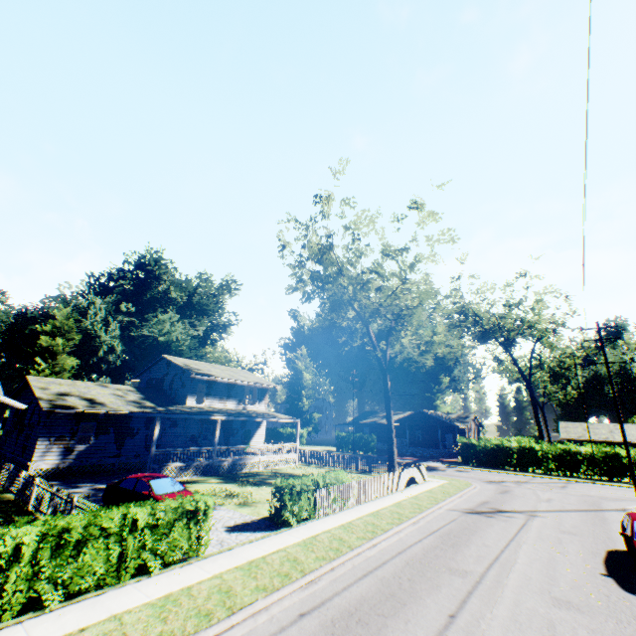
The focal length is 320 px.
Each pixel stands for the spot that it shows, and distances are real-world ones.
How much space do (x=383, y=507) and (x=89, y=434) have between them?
20845 mm

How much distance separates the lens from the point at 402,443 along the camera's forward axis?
54531mm

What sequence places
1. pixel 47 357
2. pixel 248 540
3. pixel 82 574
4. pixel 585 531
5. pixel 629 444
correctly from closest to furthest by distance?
pixel 82 574 < pixel 248 540 < pixel 585 531 < pixel 47 357 < pixel 629 444

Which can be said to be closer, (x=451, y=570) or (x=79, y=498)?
(x=451, y=570)

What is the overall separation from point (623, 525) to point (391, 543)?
8.86 meters

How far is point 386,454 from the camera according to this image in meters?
47.2

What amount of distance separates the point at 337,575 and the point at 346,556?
1.24 m

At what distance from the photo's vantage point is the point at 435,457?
45.8 m

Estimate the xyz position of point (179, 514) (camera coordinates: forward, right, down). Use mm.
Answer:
(9938, -4332, 6133)

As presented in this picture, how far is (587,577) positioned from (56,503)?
1958 cm

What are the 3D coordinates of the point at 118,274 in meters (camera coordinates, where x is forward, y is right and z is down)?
(53.53, -33.54, -7.28)

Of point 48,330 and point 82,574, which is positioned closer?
point 82,574

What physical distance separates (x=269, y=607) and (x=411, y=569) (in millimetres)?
4878

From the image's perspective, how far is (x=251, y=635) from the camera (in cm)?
679

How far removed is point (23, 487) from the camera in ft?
52.3

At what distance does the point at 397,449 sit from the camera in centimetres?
5078

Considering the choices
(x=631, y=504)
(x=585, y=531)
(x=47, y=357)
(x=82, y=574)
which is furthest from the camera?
(x=47, y=357)

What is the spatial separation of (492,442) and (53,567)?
41.2m

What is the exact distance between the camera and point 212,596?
7965 mm

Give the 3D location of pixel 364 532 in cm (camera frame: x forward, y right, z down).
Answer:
(1313, 191, 884)

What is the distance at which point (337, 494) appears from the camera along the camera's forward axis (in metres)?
16.0

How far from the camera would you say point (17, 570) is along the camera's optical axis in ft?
24.9

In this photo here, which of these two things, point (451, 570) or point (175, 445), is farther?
point (175, 445)
